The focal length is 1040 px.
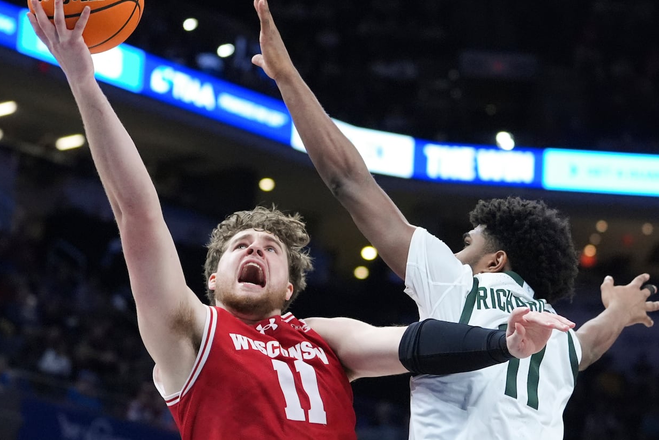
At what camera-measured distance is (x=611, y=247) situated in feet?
71.1

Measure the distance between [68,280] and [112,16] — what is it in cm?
1341

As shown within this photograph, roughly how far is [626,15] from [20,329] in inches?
624

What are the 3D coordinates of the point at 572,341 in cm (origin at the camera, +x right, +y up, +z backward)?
(85, -43, -367)

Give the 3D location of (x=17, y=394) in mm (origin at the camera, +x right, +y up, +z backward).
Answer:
(-3529, -1968, -11723)

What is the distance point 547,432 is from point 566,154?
54.1 feet

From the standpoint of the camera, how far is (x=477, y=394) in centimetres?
333

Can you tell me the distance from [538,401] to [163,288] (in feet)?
4.14

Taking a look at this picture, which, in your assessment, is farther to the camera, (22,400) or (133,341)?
(133,341)

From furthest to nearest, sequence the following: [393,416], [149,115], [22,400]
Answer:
[149,115] → [393,416] → [22,400]

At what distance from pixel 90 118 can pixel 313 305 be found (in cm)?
1746

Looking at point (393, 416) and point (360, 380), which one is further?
point (360, 380)

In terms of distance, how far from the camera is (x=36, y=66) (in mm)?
15482

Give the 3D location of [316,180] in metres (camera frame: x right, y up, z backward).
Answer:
(-0.25, 0.77, -19.93)

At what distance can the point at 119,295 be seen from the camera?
16.8 m

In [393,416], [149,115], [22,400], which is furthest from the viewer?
[149,115]

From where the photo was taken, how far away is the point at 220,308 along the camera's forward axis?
349 centimetres

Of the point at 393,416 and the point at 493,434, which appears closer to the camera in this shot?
the point at 493,434

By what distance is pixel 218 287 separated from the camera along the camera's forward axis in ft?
12.0

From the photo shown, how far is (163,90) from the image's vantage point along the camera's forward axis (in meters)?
16.8

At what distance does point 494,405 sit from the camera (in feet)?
10.8

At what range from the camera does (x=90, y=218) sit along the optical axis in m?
17.9

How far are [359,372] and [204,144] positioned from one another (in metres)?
15.3
